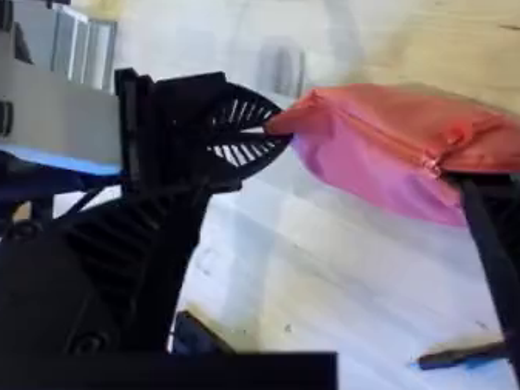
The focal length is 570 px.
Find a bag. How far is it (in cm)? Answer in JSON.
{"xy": [409, 151], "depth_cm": 34.5}
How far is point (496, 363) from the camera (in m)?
0.400
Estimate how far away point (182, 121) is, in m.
0.421
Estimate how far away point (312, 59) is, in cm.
52.9
